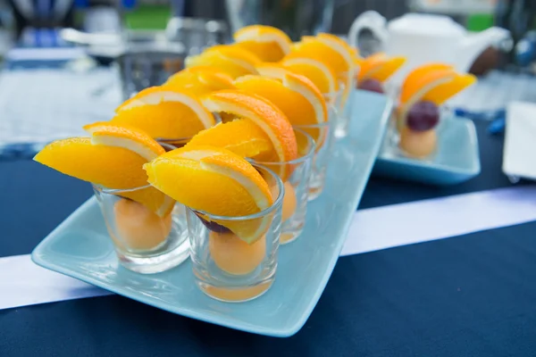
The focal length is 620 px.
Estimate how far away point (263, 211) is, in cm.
36.7
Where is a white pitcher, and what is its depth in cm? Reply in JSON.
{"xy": [425, 39], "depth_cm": 77.0}
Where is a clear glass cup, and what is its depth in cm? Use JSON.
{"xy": [236, 254], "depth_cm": 39.1}
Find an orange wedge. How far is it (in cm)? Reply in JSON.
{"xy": [109, 162], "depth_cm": 38.7}
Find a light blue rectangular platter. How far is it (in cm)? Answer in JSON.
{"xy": [295, 257], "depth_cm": 44.5}
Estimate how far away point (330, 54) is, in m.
0.590
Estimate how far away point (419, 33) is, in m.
0.773
